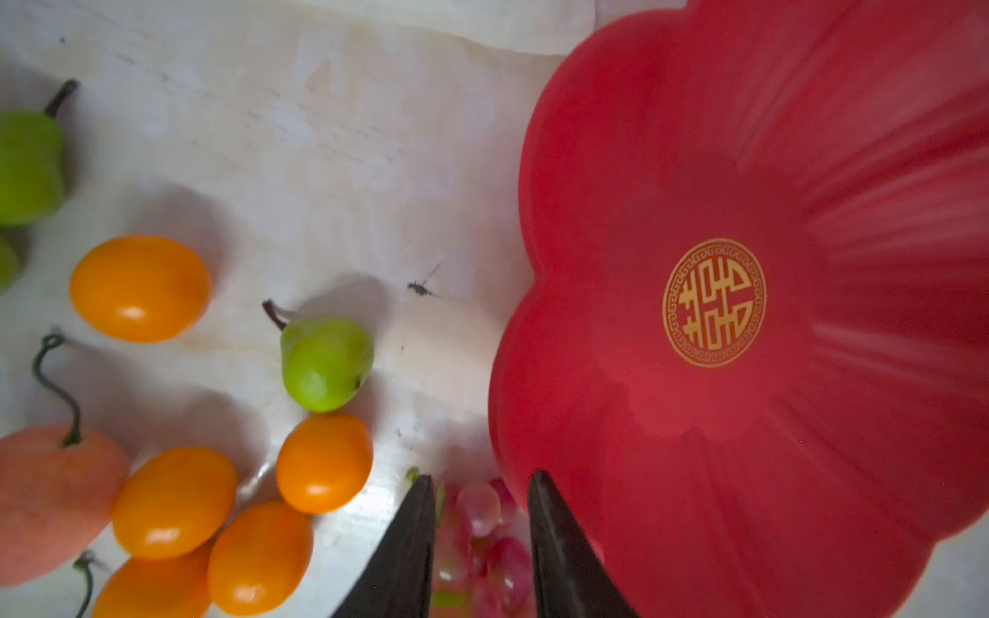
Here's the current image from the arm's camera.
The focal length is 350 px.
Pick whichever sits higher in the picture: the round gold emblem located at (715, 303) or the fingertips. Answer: the round gold emblem located at (715, 303)
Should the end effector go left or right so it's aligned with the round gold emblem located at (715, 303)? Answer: right
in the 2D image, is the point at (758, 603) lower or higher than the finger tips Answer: lower
